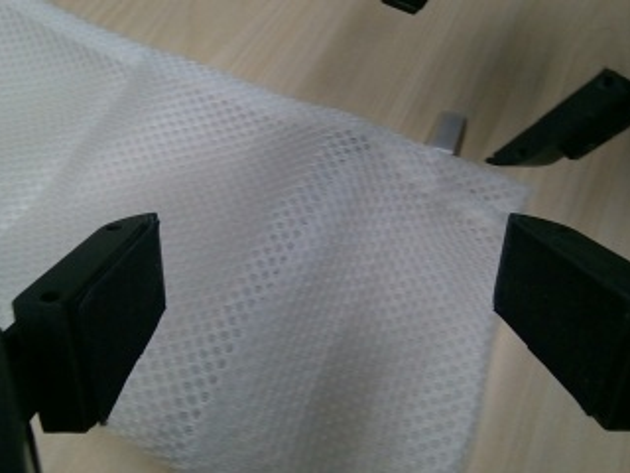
Q1. Camera-to-light wood table at x=477, y=69 range? Answer in a sentence.
A1. Along the camera's viewing axis, the light wood table at x=477, y=69 is 215 mm out.

Q2. How much distance lies between point x=154, y=446 and the light wood table at x=477, y=69, point to point? Answer in a sentence.
A2. A straight line from point x=154, y=446 to the light wood table at x=477, y=69 would be 219 mm long.

Q3. Check whether the distance from the camera to point x=154, y=446 is below 80 mm. True or false?
A3. false

Q4. Has point x=302, y=168 got more than 100 mm of space between it and the camera? True or false?
A4. true

Q5. Say how much deeper point x=16, y=274 sits than point x=113, y=387. Answer in a sentence.
A5. In this image, point x=16, y=274 is behind point x=113, y=387 by roughly 89 mm.

Q6. Give the depth of point x=2, y=182 relative to the camera. Tell me briefly.
A6. The distance from the camera to point x=2, y=182 is 180 mm.

